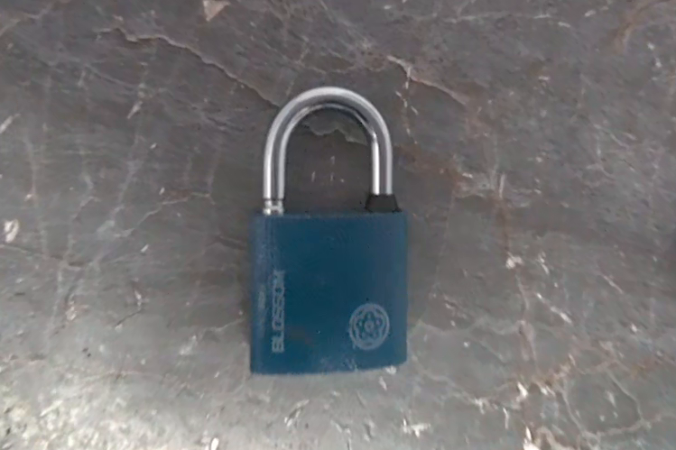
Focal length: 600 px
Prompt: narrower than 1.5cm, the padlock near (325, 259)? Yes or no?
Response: No.

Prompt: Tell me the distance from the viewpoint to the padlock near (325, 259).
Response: It's about 13.9cm away.

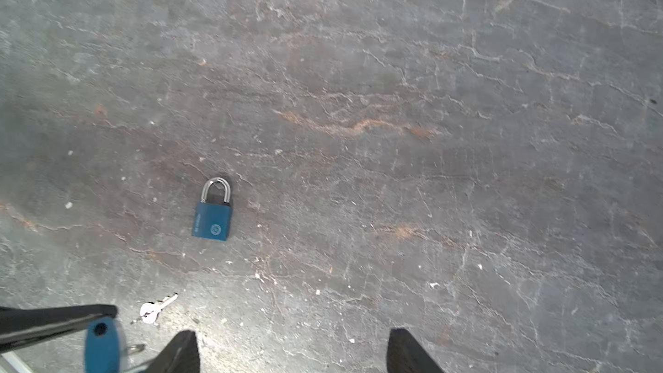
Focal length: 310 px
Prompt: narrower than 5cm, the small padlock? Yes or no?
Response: Yes.

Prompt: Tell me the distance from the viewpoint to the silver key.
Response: It's about 33.2cm away.

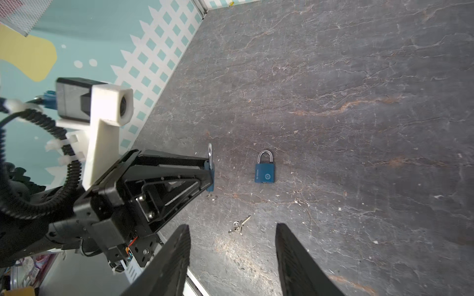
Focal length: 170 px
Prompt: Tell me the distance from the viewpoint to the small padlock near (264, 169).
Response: It's about 32.5cm away.

